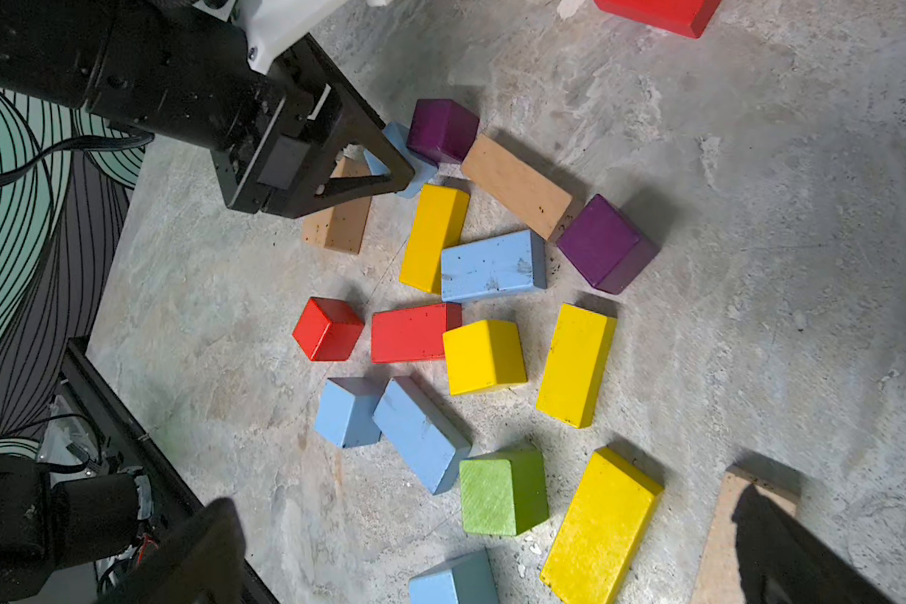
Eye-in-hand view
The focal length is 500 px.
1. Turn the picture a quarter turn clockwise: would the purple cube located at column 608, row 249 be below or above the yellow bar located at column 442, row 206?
Below
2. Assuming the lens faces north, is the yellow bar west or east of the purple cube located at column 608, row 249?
West
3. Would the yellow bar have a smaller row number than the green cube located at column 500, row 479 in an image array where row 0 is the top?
Yes
